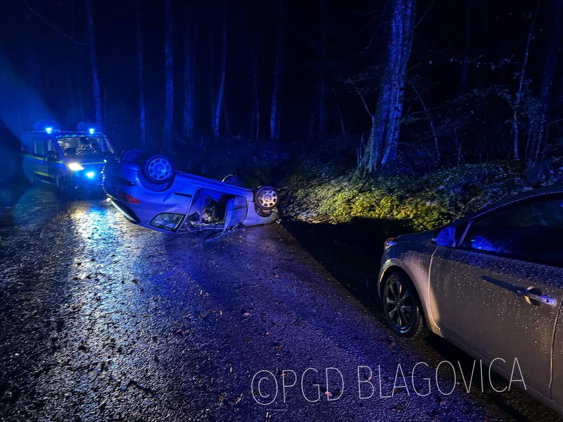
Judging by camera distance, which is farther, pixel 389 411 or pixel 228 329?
pixel 228 329

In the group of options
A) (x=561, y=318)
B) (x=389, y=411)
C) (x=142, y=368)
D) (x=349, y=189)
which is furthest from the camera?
(x=349, y=189)

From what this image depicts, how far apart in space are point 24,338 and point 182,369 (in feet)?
6.54

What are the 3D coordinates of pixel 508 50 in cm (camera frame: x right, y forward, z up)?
(926, 1379, 655)

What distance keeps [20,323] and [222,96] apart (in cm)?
2076

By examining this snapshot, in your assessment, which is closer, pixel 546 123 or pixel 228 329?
pixel 228 329

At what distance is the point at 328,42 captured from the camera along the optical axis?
18.8m

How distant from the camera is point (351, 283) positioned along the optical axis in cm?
520

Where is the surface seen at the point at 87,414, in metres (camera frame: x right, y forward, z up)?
(-1.58, 2.76, -1.66)

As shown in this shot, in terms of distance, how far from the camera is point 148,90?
124 feet

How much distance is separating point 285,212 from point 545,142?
641cm

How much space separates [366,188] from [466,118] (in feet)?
11.3

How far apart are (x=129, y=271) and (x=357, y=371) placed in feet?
13.2

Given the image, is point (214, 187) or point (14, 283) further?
point (214, 187)

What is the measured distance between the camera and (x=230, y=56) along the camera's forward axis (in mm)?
30516

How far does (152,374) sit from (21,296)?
9.54 ft

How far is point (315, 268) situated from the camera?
5816 mm

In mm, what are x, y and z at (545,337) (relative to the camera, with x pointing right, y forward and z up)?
(1732, 2221, -827)

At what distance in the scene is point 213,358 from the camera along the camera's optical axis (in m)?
3.39

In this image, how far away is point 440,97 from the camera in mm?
19516

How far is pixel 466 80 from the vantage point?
55.3ft

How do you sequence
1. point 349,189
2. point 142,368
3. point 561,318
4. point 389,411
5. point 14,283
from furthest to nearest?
point 349,189 → point 14,283 → point 142,368 → point 389,411 → point 561,318

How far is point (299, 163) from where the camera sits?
13.7 m
